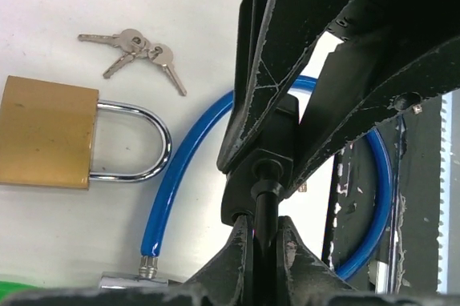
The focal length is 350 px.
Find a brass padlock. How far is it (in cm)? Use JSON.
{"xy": [47, 110], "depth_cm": 21.1}
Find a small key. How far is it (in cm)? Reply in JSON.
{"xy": [160, 55], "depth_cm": 25.9}
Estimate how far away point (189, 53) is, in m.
0.270
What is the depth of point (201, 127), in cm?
25.2
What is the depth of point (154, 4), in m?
0.267
